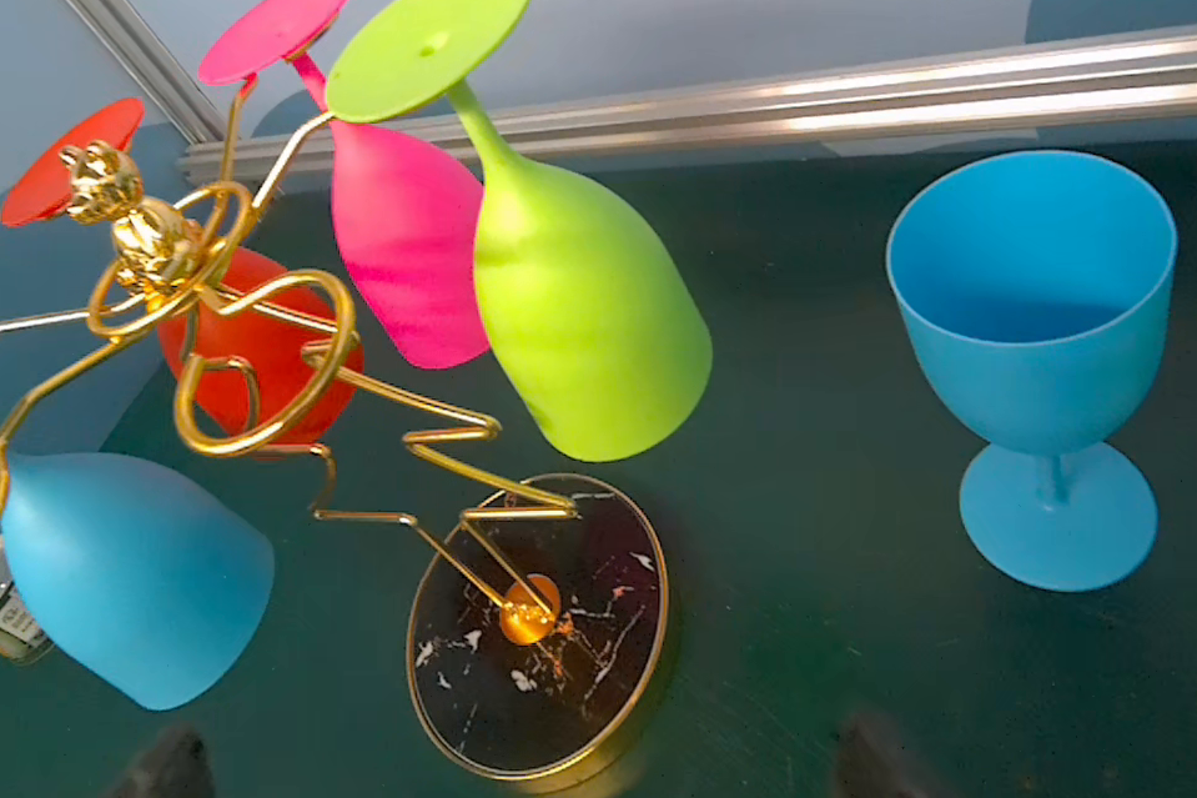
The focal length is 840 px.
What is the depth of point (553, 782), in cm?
40.3
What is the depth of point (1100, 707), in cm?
33.0
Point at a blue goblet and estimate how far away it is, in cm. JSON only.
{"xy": [1034, 250], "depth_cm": 32.5}
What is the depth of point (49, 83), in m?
0.82
